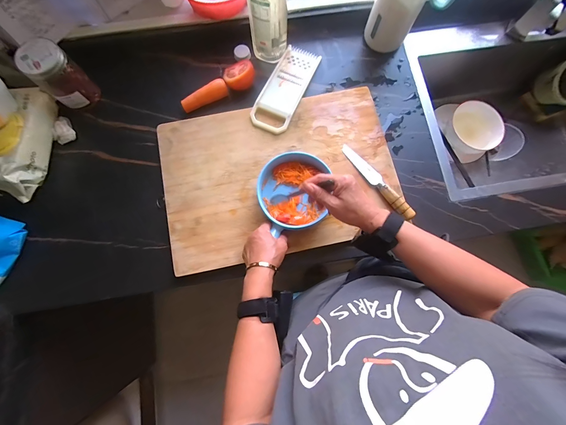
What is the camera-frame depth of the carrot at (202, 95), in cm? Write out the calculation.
Edges: (182, 107), (226, 84)
True size parallel to the image plane ≈ 11.4 cm
Size in the image = √((226 - 182)² + (107 - 84)²) = 50 px
Focal length ≈ 260 px
Distance from the camera = focal length × true size / size in the image = 260 × 11.4 / 50 = 59.3 cm
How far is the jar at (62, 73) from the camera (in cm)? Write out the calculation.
Edges: (24, 43), (87, 105)
True size parallel to the image plane ≈ 18.8 cm
Size in the image = √((87 - 24)² + (105 - 43)²) = 88 px
Distance from the camera = focal length × true size / size in the image = 260 × 18.8 / 88 = 55.5 cm
